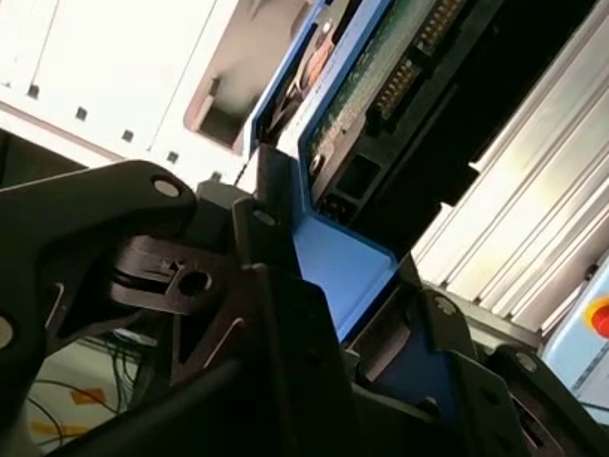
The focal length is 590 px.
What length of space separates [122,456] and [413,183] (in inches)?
3.43

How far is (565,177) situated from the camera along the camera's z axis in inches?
20.18

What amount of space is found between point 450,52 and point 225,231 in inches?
2.21

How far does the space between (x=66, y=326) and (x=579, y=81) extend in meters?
0.473

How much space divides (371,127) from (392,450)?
2.67 inches

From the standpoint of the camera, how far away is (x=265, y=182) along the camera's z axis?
0.137 m

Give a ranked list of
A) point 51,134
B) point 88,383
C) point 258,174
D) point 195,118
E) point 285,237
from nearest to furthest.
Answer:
point 285,237 < point 258,174 < point 195,118 < point 51,134 < point 88,383

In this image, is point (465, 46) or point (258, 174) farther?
point (258, 174)

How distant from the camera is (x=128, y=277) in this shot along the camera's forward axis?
10.3 cm

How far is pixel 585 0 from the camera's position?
112mm

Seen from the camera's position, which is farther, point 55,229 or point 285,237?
point 285,237

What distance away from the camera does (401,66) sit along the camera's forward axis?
12.2cm

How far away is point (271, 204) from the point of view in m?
0.127

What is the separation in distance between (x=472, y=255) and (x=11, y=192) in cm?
50.2

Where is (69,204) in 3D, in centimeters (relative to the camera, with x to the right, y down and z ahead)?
(-3.7, -0.4, 9.1)

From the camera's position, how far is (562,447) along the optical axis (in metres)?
0.108

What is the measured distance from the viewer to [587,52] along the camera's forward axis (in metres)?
0.462

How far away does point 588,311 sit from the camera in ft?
1.748

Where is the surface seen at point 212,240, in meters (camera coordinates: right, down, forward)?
(-0.018, 0.002, 0.112)

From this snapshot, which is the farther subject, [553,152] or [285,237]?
[553,152]

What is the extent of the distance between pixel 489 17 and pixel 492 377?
67mm

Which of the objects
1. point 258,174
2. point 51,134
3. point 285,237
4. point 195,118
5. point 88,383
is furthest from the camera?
point 88,383

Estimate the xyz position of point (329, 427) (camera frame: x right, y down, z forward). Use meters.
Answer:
(0.003, 0.025, 0.073)
